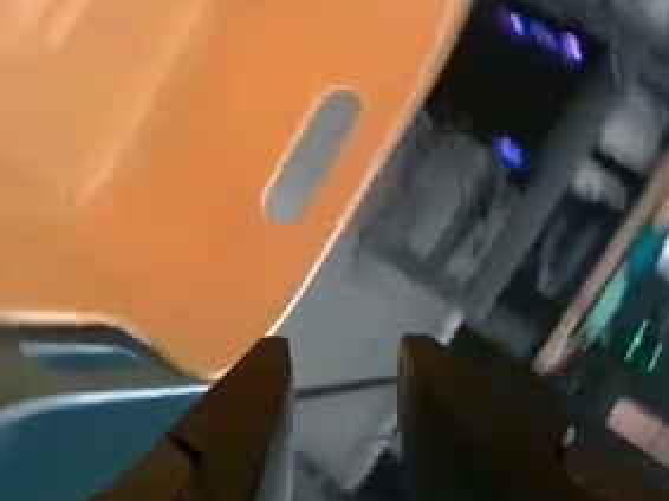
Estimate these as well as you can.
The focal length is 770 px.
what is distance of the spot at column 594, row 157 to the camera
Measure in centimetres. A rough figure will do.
280 centimetres
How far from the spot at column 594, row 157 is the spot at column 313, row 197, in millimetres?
2740 millimetres
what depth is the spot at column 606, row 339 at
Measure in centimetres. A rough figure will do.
291 centimetres
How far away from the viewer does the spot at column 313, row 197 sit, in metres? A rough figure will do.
0.24 metres
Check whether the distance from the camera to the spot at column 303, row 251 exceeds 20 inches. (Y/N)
N
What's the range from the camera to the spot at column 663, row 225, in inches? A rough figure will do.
106 inches
